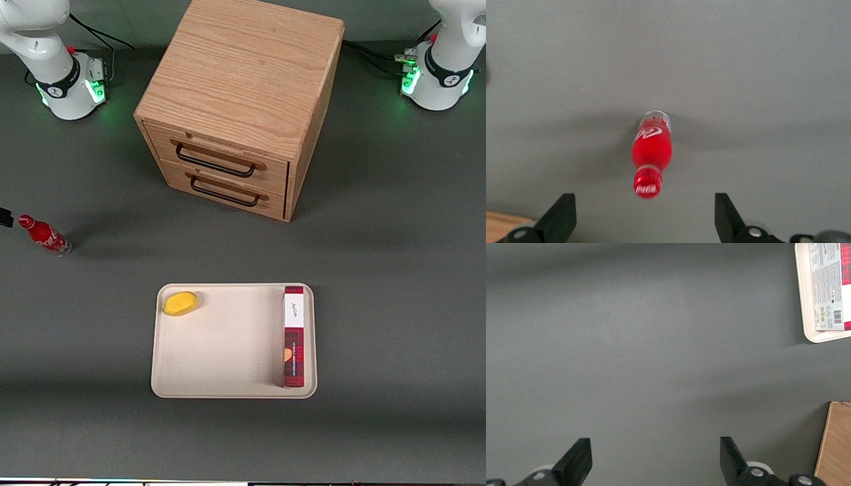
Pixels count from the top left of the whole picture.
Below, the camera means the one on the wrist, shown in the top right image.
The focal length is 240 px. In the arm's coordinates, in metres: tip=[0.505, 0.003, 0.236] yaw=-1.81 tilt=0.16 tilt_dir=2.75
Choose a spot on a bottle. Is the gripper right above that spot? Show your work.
Bottle: pixel (653, 156)
Where the gripper would land: (652, 126)
Gap right in the picture ≈ 0.002 m
Gap up in the picture ≈ -0.018 m
Picture right, in the arm's axes = (cos(yaw), sin(yaw)) = (cos(-1.81), sin(-1.81)) = (-0.237, -0.972)
Picture up, in the arm's axes = (-sin(yaw), cos(yaw)) = (0.972, -0.237)
Move = gap right × picture right + gap up × picture up = 0.002 × (-0.237, -0.972) + (-0.018) × (0.972, -0.237) = (-0.018, 0.002) m
Goal = tip + move = (0.505, 0.003) + (-0.018, 0.002) = (0.487, 0.005) m
Distance to move = √((-0.018)² + 0.002²) = 0.018 m
Lined up (within 0.02 m)? 0.018 < 0.02, so yes
